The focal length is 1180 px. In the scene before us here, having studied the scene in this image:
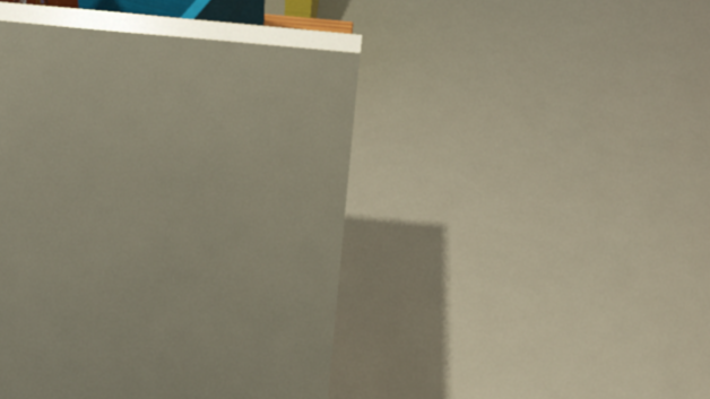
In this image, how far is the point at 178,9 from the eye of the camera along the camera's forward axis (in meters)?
1.514

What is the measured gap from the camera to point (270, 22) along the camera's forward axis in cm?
167.4

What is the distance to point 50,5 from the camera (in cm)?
133.0

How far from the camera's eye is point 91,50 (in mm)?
738

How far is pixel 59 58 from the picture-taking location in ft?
2.438

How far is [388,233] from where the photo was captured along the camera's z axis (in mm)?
2605

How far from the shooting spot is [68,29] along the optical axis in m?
0.729

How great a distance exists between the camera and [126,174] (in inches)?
31.62

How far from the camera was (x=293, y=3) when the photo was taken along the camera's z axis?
281.5 centimetres
